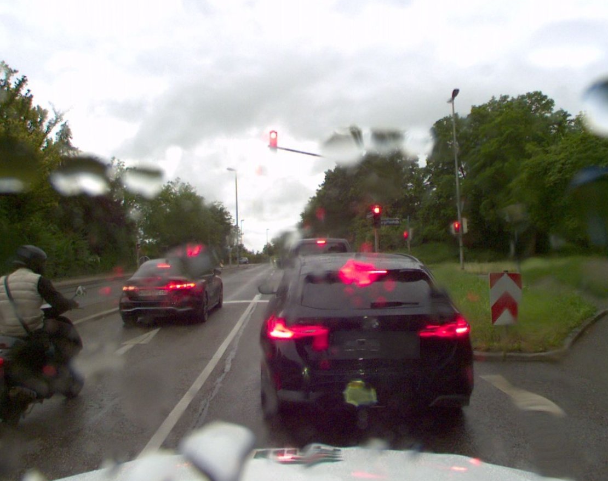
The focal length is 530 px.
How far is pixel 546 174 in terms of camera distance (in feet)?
61.7

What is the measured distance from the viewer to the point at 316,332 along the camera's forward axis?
169 inches

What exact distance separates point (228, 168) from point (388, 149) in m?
18.1

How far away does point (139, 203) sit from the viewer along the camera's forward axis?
72267 millimetres

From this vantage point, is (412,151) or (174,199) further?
(174,199)

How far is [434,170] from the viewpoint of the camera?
2008 inches

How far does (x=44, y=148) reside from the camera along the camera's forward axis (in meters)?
30.7

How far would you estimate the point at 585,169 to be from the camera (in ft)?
57.8

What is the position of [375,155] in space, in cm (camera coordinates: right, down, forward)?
(804, -948, 6031)

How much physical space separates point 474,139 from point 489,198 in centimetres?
716

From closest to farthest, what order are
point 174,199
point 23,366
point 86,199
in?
1. point 23,366
2. point 86,199
3. point 174,199

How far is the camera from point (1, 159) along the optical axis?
25570mm

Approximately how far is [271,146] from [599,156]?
1094 centimetres

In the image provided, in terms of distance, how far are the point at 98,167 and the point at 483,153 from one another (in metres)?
31.2

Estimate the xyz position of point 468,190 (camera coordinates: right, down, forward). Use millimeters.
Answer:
(13846, -4126, 45093)

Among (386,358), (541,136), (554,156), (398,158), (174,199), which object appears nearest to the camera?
(386,358)

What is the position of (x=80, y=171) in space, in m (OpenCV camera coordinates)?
(-15.90, -4.78, 37.39)

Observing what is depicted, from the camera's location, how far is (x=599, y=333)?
28.6ft

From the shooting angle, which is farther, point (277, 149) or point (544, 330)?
point (277, 149)

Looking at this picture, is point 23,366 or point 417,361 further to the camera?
point 23,366

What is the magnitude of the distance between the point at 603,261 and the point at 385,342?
18668 millimetres

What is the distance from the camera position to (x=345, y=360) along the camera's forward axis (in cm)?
423

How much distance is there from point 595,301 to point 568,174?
671 centimetres
